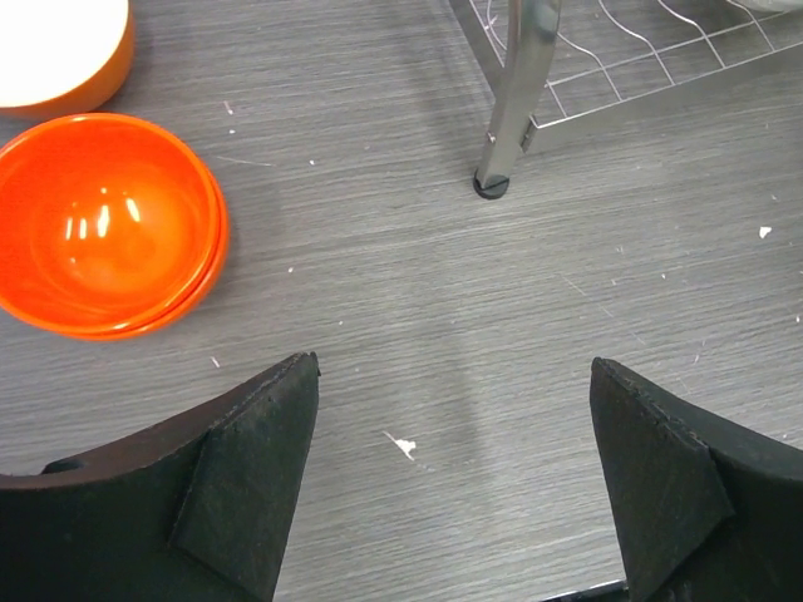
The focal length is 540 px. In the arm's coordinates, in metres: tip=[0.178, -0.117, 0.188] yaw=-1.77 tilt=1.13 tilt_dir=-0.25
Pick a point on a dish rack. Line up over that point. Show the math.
Dish rack: at (611, 62)
Going straight down, the gripper lands at: (424, 410)
Error right in the image ~ 0.129 m
Error up in the image ~ 0.244 m
Image right, in the arm's axes = (cos(yaw), sin(yaw)) = (cos(-1.77), sin(-1.77)) = (-0.198, -0.980)
Image up, in the arm's axes = (-sin(yaw), cos(yaw)) = (0.980, -0.198)
Move = error right * image right + error up * image up = 0.129 * (-0.198, -0.980) + 0.244 * (0.980, -0.198) = (0.214, -0.175) m
Target = tip + move = (0.178, -0.117) + (0.214, -0.175) = (0.392, -0.292) m
Distance to move = sqrt(0.214**2 + (-0.175)**2) = 0.276 m
Already lined up (within 0.02 m)? 0.276 >= 0.02, so no
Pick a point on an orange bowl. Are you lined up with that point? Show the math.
Orange bowl: at (94, 212)
Going straight down, the gripper lands at: (424, 410)
Error right in the image ~ -0.177 m
Error up in the image ~ 0.098 m
Image right, in the arm's axes = (cos(yaw), sin(yaw)) = (cos(-1.77), sin(-1.77)) = (-0.198, -0.980)
Image up, in the arm's axes = (-sin(yaw), cos(yaw)) = (0.980, -0.198)
Move = error right * image right + error up * image up = -0.177 * (-0.198, -0.980) + 0.098 * (0.980, -0.198) = (0.131, 0.154) m
Target = tip + move = (0.178, -0.117) + (0.131, 0.154) = (0.309, 0.037) m
Distance to move = sqrt(0.131**2 + 0.154**2) = 0.202 m
Lined up (within 0.02 m)? 0.202 >= 0.02, so no
